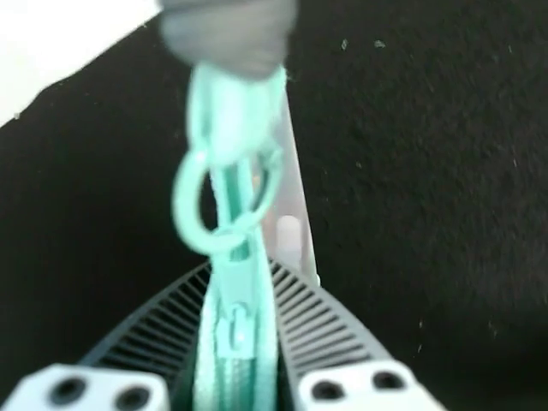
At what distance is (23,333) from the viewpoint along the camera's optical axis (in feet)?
1.117

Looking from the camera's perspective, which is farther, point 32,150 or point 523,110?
point 32,150

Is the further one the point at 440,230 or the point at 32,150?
the point at 32,150

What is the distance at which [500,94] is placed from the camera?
0.299 metres

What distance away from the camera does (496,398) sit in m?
0.248

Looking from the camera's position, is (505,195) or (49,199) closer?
(505,195)

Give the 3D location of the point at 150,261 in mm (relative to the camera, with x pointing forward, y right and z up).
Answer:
(329, -97, -51)

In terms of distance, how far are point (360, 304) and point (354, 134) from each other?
0.437 feet

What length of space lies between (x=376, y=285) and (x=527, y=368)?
104 millimetres

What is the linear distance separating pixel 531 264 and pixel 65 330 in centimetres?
36.2

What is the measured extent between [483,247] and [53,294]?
0.350 m

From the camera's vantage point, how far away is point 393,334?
0.272m

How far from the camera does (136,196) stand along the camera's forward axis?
350mm

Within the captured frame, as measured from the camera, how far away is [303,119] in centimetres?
33.1

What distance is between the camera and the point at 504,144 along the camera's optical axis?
28.8cm

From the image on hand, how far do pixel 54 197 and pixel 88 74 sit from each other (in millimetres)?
130

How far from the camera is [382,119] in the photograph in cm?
31.5

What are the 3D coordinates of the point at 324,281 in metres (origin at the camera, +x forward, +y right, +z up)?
(0.291, 0.044, -0.060)

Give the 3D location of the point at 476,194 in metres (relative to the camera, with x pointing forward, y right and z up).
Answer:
(0.283, 0.153, 0.004)

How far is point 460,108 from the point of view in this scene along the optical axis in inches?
11.93
